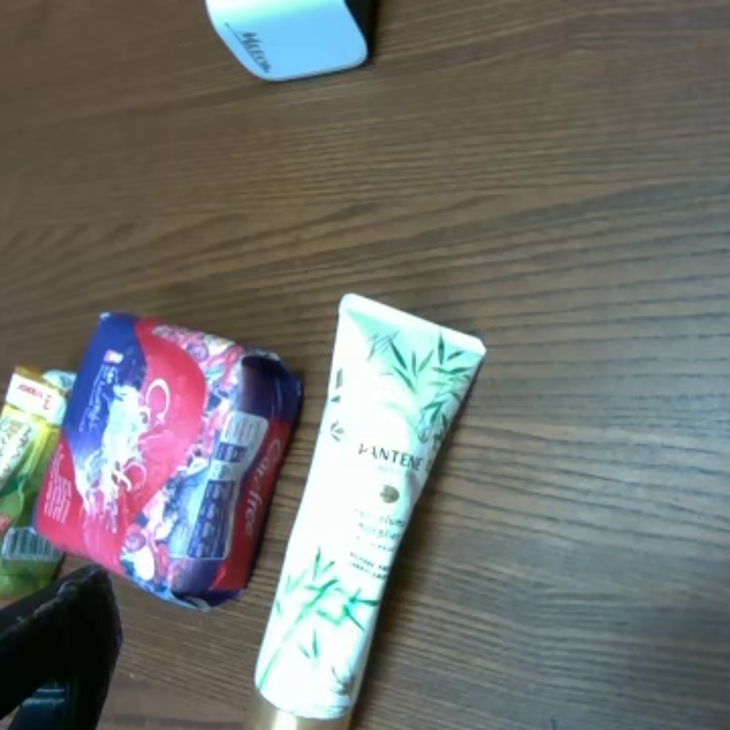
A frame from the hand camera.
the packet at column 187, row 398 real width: 11.4 centimeters
